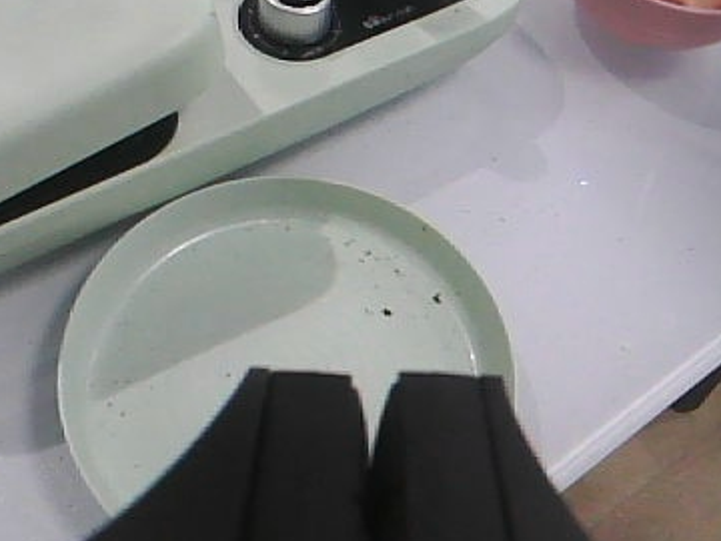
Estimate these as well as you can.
distance camera to point (633, 191): 50.1 centimeters.
point (163, 29)-point (363, 181) closer to camera: Point (163, 29).
depth to point (51, 271): 43.3 centimeters.
direct distance point (351, 301)–point (51, 271): 13.2 centimeters.
point (507, 279) depth estimate: 46.1 centimeters.
distance camera to point (351, 301): 43.8 centimeters.
